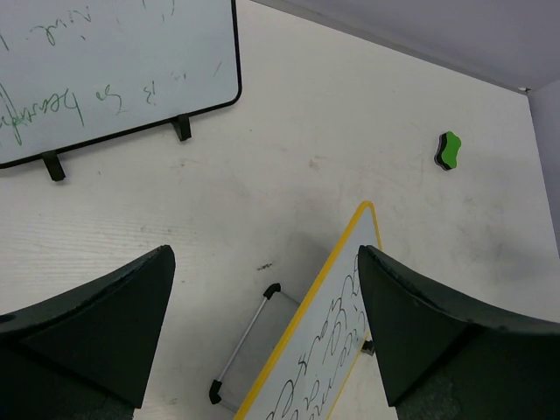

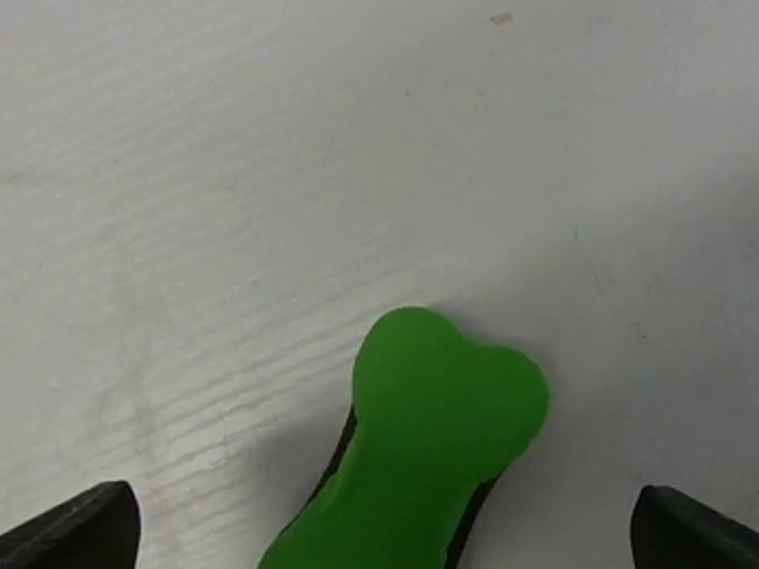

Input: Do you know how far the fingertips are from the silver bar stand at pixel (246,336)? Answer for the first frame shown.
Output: Measured at the fingertips, my distance to the silver bar stand at pixel (246,336) is 12.1 inches.
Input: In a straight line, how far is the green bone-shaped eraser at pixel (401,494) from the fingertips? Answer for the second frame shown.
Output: From the end effector fingertips to the green bone-shaped eraser at pixel (401,494) it is 0.7 inches.
